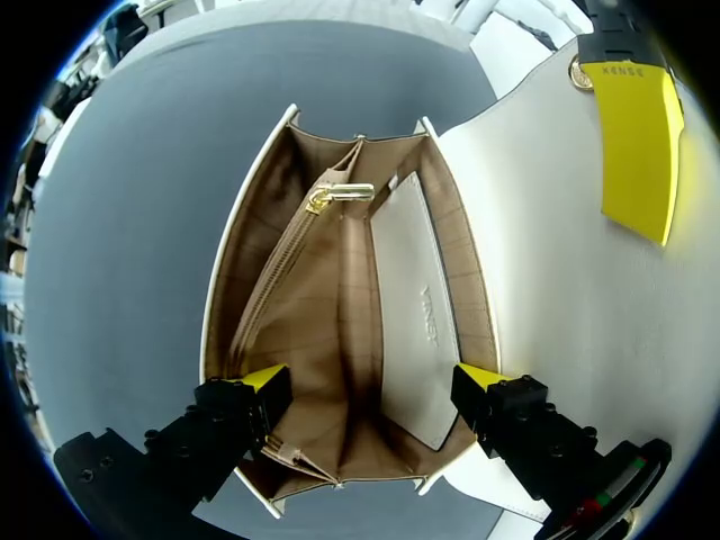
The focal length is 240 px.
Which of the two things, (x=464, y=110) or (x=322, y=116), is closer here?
(x=322, y=116)

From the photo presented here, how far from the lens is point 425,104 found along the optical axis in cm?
25.0

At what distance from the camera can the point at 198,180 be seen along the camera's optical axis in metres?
0.17

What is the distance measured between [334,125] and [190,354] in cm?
26.2

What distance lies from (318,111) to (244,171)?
10.6cm

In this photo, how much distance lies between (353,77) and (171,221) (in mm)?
278

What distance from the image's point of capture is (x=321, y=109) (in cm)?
21.2

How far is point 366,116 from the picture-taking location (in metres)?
0.22

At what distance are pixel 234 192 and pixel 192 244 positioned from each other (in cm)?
6.0

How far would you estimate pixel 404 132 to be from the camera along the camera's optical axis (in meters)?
0.23

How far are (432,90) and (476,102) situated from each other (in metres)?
0.09

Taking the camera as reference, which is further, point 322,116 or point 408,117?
point 408,117

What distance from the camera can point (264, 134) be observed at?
19.2cm

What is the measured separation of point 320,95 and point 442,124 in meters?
0.16

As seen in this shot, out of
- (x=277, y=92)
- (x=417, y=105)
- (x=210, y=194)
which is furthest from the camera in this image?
(x=417, y=105)

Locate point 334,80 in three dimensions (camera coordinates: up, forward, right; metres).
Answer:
(0.253, 0.222, -0.048)

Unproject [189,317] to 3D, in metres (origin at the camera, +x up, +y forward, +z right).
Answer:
(-0.033, 0.157, -0.155)

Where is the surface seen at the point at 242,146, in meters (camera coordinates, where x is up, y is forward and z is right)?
(0.132, 0.185, -0.130)

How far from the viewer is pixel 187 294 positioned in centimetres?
15.8

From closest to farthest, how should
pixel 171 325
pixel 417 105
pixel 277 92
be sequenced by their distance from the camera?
pixel 171 325, pixel 277 92, pixel 417 105

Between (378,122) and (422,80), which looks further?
(422,80)

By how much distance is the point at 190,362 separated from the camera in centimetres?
15.1

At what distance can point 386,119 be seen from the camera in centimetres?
23.0
